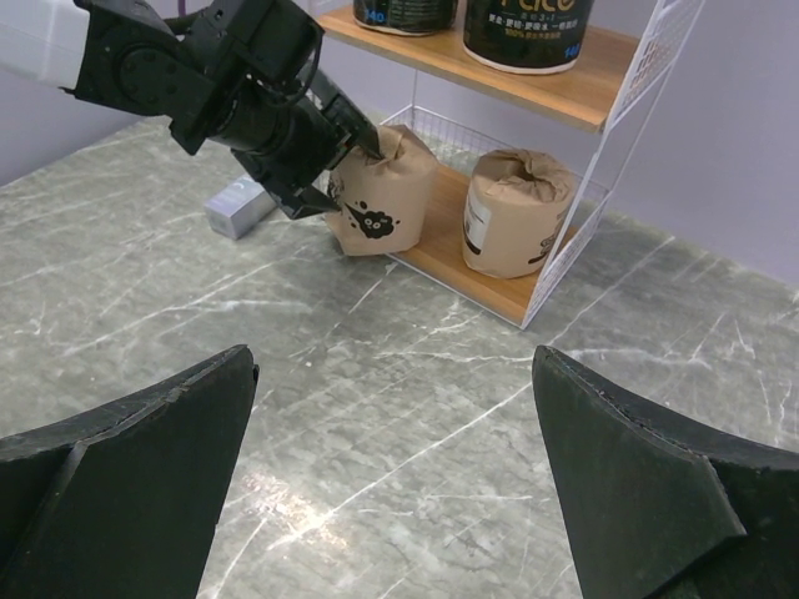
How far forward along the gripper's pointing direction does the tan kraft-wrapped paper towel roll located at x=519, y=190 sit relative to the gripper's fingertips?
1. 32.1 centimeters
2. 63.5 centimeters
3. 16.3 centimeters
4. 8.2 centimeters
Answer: 1
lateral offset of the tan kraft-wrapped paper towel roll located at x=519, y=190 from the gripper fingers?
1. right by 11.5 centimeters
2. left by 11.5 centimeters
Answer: 1
